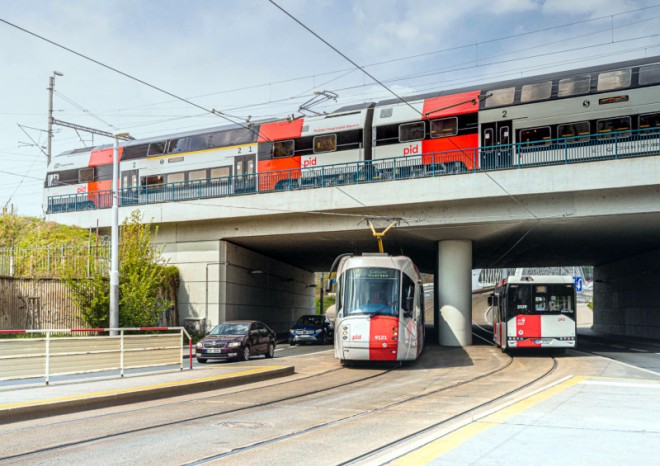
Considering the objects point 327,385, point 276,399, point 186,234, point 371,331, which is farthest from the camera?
point 186,234

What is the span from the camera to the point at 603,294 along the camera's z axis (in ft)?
191

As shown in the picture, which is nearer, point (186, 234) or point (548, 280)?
point (548, 280)

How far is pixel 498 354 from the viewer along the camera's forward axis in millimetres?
27547

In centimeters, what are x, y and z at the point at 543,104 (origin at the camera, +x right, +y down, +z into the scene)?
(851, -512, 2791)

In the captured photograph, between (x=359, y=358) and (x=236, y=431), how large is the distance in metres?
11.4

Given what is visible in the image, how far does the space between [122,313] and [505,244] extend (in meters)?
20.6

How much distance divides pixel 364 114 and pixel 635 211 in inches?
484

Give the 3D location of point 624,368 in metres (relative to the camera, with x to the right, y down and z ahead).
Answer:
(8.82, 4.06, 20.97)

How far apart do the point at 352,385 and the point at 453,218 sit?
14.9 metres

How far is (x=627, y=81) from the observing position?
86.2ft

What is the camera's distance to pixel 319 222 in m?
33.0

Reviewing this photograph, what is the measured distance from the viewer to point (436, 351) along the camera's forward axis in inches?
1166

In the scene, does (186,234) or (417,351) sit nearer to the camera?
(417,351)

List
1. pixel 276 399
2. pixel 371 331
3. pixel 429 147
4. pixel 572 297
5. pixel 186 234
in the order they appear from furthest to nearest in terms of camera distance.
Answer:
pixel 186 234
pixel 429 147
pixel 572 297
pixel 371 331
pixel 276 399

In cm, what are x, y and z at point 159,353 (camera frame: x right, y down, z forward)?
(-450, 318, 1847)

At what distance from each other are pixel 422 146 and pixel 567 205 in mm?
6564

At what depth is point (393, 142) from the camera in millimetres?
31375

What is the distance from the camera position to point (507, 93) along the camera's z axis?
1125 inches

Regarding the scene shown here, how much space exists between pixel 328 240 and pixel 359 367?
1457 centimetres

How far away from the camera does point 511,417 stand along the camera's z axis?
10.2m

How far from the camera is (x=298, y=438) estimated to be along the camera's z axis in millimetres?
9391

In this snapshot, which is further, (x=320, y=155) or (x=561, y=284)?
(x=320, y=155)
